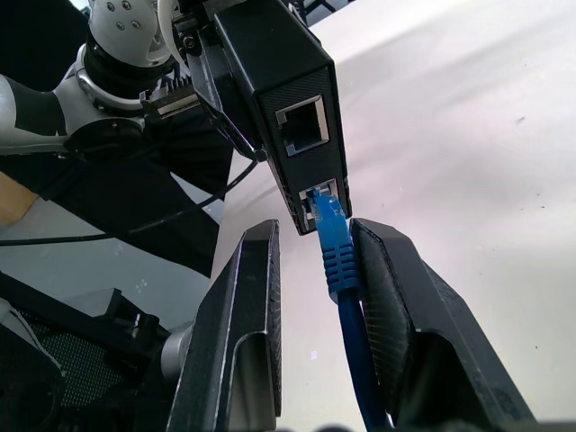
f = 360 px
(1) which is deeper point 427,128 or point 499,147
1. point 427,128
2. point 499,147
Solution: 1
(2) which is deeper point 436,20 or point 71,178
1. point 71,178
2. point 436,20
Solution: 1
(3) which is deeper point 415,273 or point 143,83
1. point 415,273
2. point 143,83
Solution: 2
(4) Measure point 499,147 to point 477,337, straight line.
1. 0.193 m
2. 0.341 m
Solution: 1
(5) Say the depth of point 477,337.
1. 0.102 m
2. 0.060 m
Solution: 2
